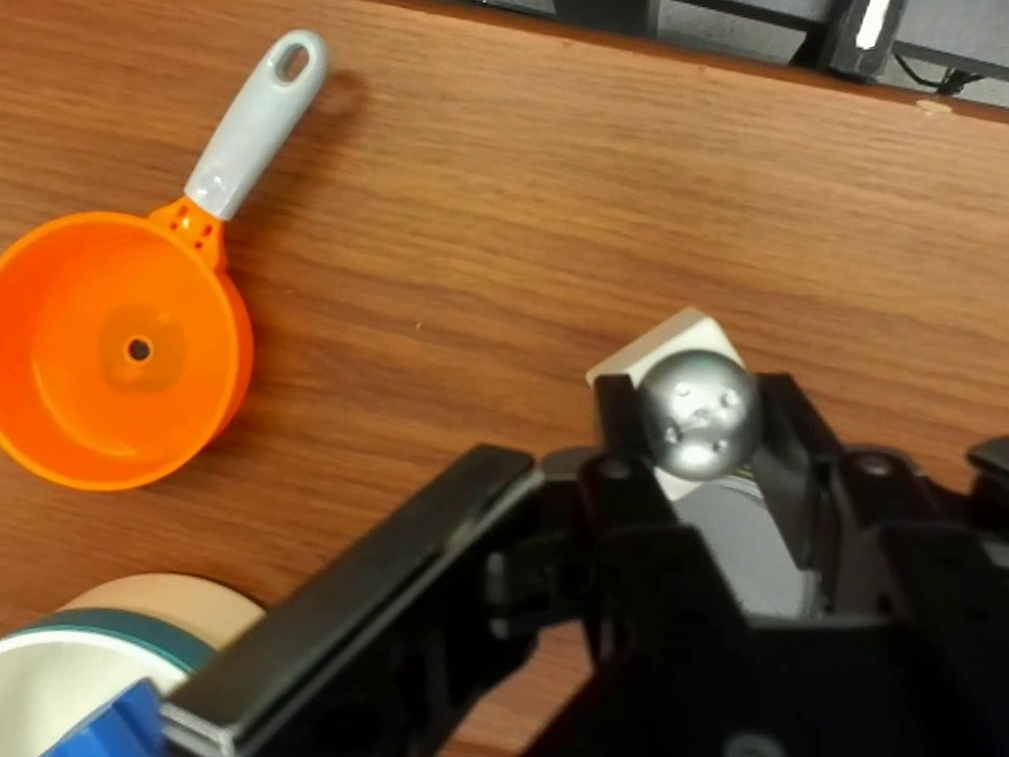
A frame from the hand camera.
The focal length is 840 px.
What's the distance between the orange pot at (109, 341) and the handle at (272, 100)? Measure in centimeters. 10.9cm
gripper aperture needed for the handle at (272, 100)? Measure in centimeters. 1.9cm
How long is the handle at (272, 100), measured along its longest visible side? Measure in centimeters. 6.5cm
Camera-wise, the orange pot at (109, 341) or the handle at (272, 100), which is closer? The handle
